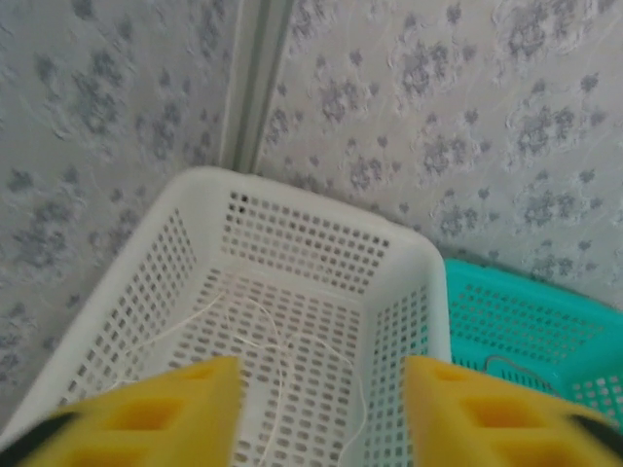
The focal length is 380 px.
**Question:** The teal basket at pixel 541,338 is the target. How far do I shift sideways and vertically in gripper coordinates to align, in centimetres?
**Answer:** In the gripper frame, pointing the fingers straight at the teal basket at pixel 541,338 calls for a shift of 24.8 cm to the right and 21.6 cm down.

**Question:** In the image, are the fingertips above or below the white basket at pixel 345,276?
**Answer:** In the image, the fingertips are below the white basket at pixel 345,276.

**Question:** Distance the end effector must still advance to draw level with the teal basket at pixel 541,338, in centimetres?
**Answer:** Still 26.6 cm.

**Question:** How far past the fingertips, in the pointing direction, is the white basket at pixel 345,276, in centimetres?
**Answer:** It's 28.6 cm.

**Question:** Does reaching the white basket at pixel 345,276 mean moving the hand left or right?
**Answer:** Right, no doubt.

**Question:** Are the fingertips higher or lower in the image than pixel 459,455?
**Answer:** In the image, the fingertips appear higher than pixel 459,455.

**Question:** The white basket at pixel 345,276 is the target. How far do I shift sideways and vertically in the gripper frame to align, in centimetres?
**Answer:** The gripper should go 2.7 cm to the right and 14.9 cm down.

